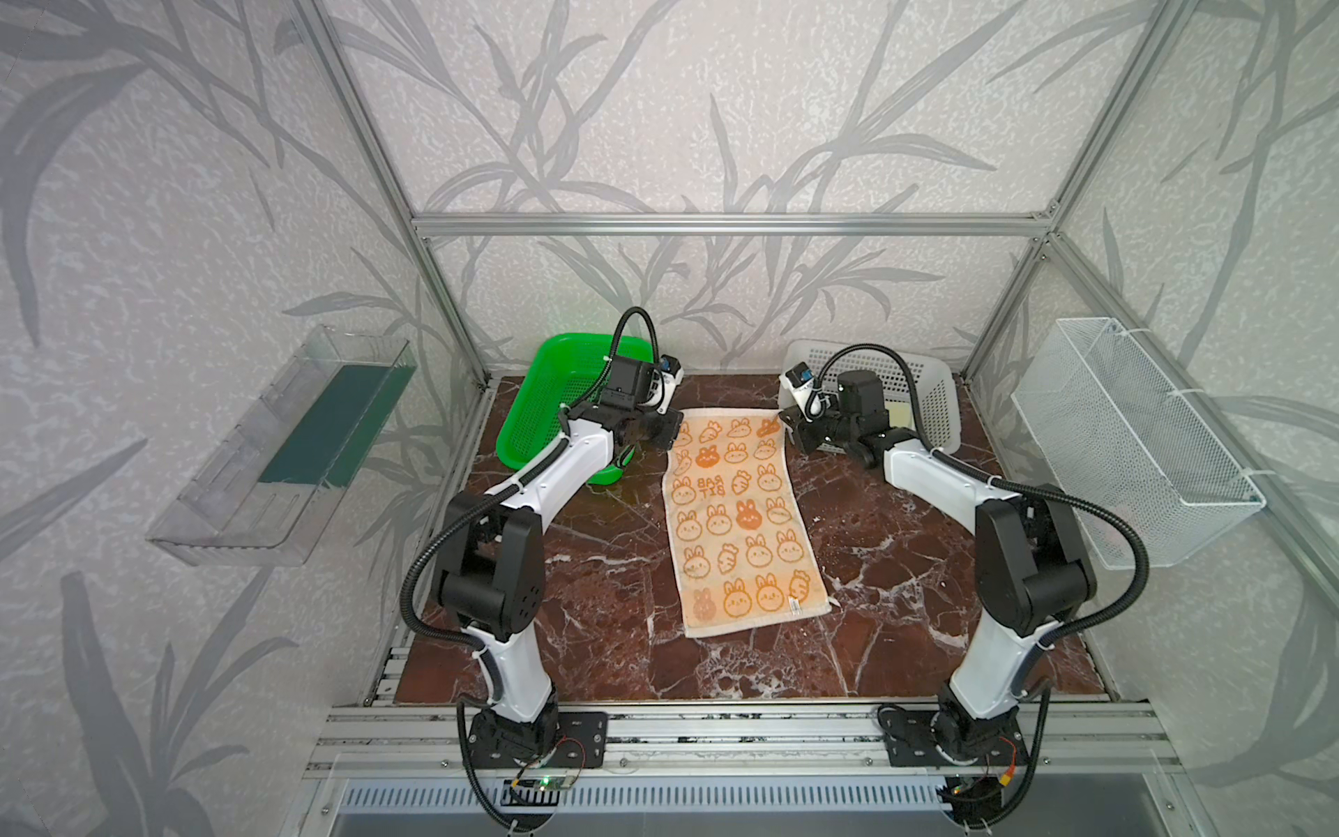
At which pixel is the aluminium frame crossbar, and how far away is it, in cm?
(1040, 227), 96.4 cm
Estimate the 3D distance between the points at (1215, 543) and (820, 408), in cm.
53.6
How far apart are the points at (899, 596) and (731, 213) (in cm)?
76.4
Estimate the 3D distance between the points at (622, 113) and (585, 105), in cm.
6.0
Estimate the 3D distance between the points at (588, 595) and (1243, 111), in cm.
115.5
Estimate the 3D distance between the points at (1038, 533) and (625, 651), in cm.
62.2
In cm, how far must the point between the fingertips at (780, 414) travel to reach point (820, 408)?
12.0
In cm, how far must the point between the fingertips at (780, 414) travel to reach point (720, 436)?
12.1
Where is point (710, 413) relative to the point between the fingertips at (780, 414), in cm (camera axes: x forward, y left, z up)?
-0.2, 13.0, 0.1
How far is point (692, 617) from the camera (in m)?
0.869
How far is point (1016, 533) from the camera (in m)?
0.502
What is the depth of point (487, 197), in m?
0.943
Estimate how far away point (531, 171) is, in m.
0.910
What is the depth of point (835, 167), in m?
0.916
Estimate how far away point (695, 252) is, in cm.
104.4
